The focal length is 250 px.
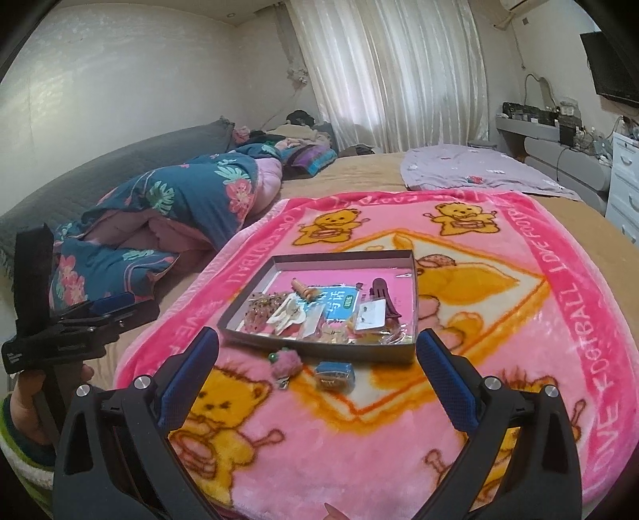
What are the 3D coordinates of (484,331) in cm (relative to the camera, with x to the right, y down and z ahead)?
(23.8, 9.8, 27.9)

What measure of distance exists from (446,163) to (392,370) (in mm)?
1164

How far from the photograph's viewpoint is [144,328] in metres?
0.490

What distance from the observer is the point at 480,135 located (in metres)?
2.090

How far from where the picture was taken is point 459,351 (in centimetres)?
27.0

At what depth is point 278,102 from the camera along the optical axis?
97.88 inches

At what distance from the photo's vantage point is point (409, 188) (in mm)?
839

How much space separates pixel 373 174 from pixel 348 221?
0.572m

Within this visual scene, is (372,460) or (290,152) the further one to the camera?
(290,152)

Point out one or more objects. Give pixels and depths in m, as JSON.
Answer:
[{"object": "pink fuzzy clip", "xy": [286, 362], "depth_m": 0.292}, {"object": "pink bear blanket", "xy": [360, 432], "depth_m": 0.215}, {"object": "folded floral quilt", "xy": [172, 216], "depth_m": 0.581}, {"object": "shallow dark box", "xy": [320, 350], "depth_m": 0.306}, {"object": "small blue packet", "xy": [334, 374], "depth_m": 0.266}]

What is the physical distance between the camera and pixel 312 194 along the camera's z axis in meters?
1.066

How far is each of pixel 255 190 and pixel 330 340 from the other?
61.4 cm

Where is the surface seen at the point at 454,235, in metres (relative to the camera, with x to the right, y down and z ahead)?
(0.323, -0.065, 0.508)

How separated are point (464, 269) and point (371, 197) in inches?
18.31

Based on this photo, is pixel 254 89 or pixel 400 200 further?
pixel 254 89

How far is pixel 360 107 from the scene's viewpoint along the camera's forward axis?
7.753 ft

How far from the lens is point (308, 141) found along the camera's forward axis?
215.8cm

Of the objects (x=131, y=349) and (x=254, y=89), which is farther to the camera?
(x=254, y=89)
